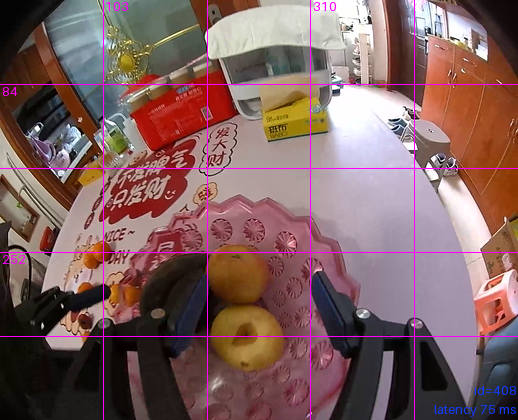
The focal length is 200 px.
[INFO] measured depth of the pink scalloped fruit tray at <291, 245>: 8.3in
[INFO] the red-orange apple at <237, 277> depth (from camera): 7.1in
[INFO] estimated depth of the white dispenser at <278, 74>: 14.3in
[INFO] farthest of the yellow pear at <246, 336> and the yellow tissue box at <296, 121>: The yellow tissue box
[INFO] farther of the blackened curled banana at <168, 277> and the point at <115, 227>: The point at <115, 227>
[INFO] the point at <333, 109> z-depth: 17.0in
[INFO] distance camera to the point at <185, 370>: 6.8in
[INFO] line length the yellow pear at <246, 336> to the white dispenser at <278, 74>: 19.4in
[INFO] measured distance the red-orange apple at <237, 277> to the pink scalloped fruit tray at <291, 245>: 2.7in
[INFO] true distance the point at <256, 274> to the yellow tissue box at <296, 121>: 12.4in
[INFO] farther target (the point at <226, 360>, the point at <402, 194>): The point at <402, 194>
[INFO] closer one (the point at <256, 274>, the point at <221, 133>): The point at <256, 274>
